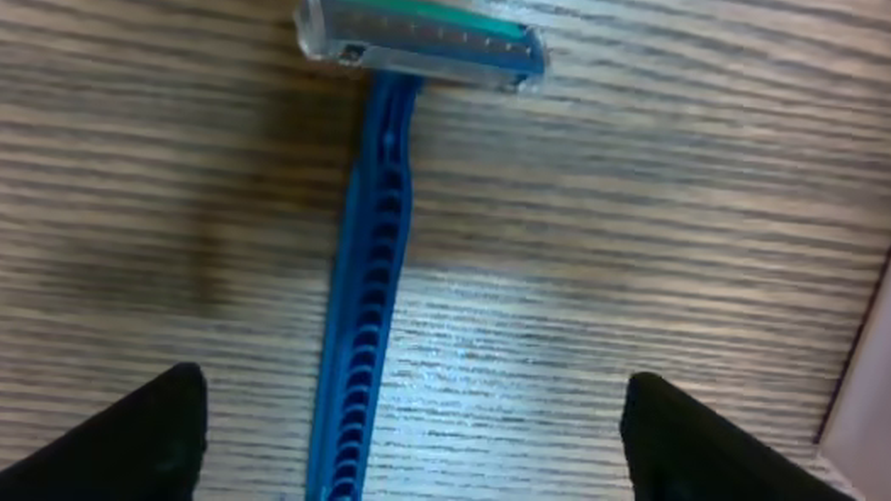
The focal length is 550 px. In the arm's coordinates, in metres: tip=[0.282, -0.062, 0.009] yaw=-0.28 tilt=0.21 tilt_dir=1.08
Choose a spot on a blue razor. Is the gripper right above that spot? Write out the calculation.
Blue razor: at (370, 281)
Spot straight below the gripper: (411, 337)
Offset right in the image ≈ -0.008 m
Offset up in the image ≈ 0.014 m
Image right, in the arm's axes = (cos(yaw), sin(yaw)) = (cos(-0.28), sin(-0.28)) = (0.961, -0.276)
Image up, in the arm's axes = (-sin(yaw), cos(yaw)) = (0.276, 0.961)
Move = offset right * image right + offset up * image up = -0.008 * (0.961, -0.276) + 0.014 * (0.276, 0.961) = (-0.004, 0.016) m
New position = tip + move = (0.282, -0.062) + (-0.004, 0.016) = (0.278, -0.046) m
Length of the move = sqrt((-0.004)^2 + 0.016^2) = 0.016 m
Lined up (within 0.02 m)? 0.016 < 0.02, so yes
